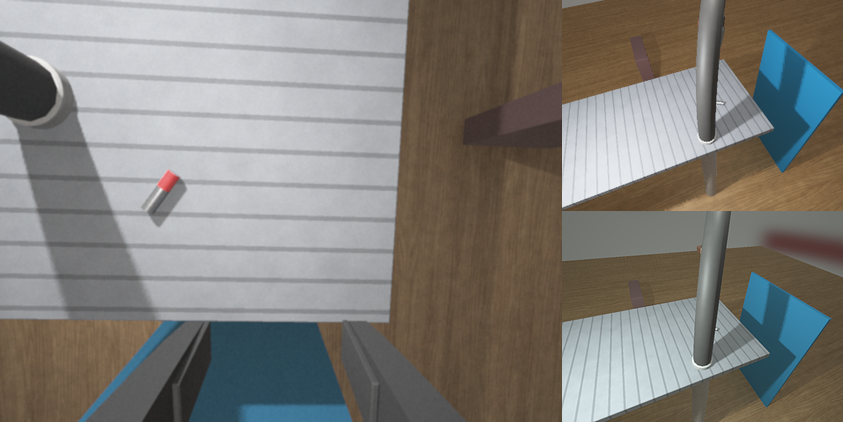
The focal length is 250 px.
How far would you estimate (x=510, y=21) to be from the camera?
49.65 inches

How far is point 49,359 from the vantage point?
4.219 feet

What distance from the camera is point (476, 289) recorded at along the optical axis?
1.352 metres

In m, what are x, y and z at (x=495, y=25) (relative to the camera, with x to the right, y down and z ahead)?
(1.093, -0.950, 1.259)

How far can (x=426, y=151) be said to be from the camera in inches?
50.77

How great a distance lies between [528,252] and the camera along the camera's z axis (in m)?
1.349

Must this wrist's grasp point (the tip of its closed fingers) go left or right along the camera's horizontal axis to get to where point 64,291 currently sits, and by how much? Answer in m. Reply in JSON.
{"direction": "left", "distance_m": 0.314}

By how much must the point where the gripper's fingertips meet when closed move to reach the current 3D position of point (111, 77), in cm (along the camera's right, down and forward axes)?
(-23.4, -23.9, 23.9)

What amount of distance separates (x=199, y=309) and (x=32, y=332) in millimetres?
1549

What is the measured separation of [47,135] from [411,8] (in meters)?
1.609

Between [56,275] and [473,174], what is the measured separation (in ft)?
5.494

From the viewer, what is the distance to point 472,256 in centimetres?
133.8

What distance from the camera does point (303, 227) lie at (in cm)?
36.6

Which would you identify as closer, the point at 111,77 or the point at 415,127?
the point at 111,77

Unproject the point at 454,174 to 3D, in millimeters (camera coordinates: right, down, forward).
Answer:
(918, -193, 1303)

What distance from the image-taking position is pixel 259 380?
2.229 ft

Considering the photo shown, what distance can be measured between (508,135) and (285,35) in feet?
4.076

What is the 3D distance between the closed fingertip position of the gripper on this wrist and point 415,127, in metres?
1.452

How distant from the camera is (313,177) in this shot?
36.2 centimetres

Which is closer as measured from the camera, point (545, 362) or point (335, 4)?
point (335, 4)

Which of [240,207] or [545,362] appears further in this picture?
[545,362]

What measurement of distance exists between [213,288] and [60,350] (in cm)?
152.2

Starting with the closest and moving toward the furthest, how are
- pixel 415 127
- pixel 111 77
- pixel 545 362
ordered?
pixel 111 77 → pixel 415 127 → pixel 545 362

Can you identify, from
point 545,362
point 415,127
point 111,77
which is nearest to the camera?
point 111,77

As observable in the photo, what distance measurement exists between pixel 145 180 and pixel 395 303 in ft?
4.570

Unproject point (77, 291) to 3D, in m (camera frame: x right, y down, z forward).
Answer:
(-0.298, 0.119, 0.360)

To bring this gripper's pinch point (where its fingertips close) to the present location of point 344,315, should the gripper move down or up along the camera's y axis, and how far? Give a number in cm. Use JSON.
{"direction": "down", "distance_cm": 10.6}
